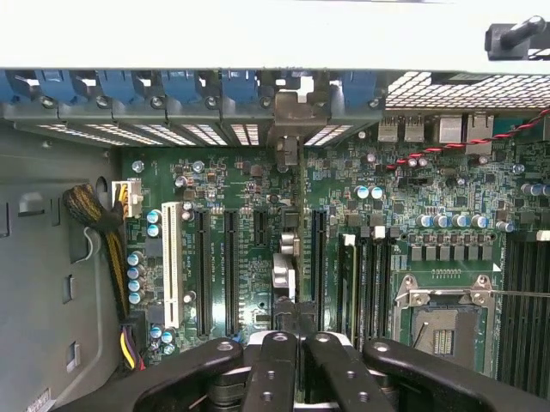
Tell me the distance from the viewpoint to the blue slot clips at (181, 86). 11.3 cm.
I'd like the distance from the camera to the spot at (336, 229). 24.1 cm.
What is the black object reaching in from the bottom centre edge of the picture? It is the robot's or hand-held device's gripper.
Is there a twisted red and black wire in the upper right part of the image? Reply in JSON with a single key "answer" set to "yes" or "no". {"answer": "yes"}
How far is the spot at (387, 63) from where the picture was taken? 8.6 cm.
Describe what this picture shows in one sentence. A black gripper reaches into an open metal computer case containing a green circuit board with expansion slots, a processor socket, cables and a row of blue clips along the top.
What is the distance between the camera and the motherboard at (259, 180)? 23.7 cm.
